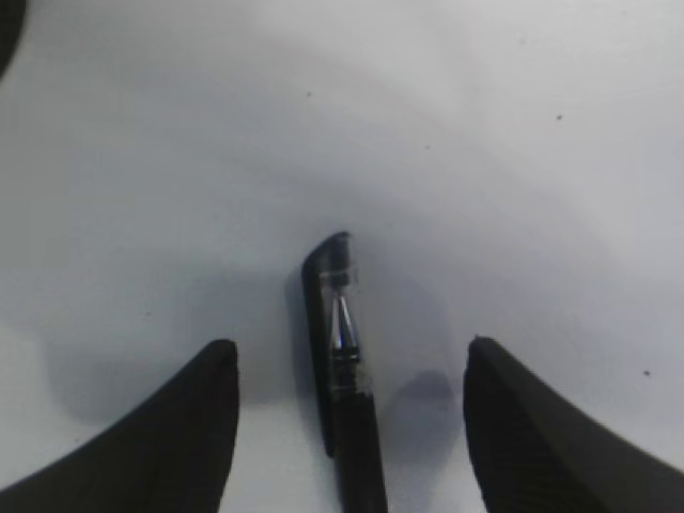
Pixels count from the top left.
Relative to where the gripper currently aims, the pen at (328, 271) lies 6 mm left and 22 mm up.
The axial distance from the jaws to the pen is 9 mm.
